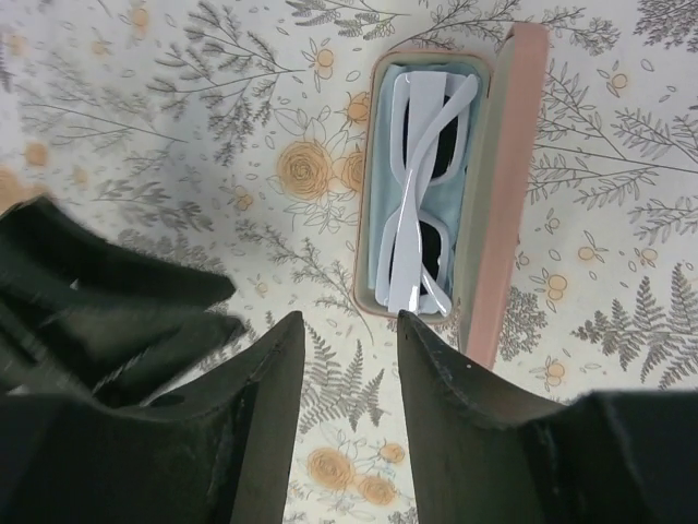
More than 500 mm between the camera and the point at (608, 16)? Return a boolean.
False
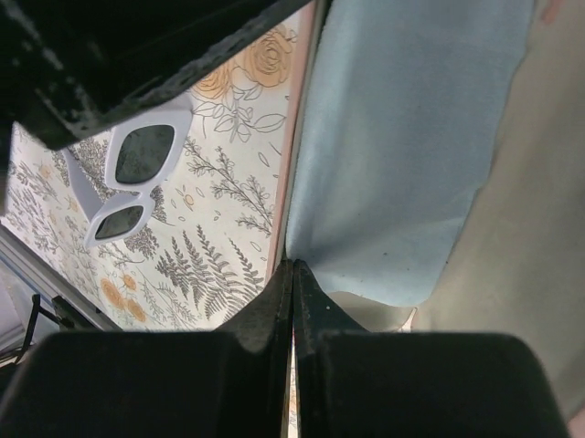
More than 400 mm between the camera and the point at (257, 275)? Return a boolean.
False
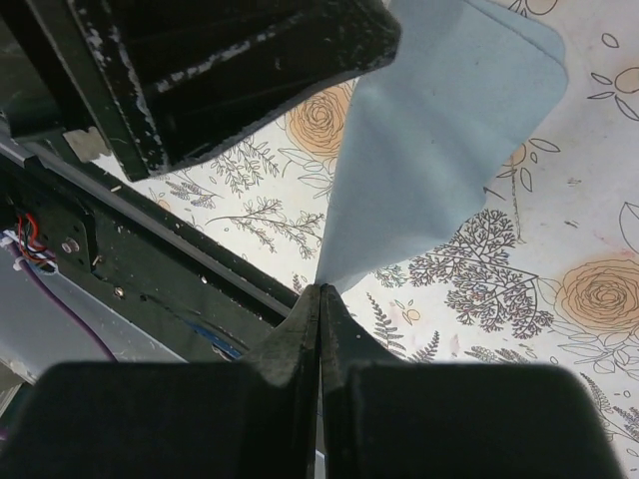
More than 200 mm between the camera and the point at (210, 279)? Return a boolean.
True
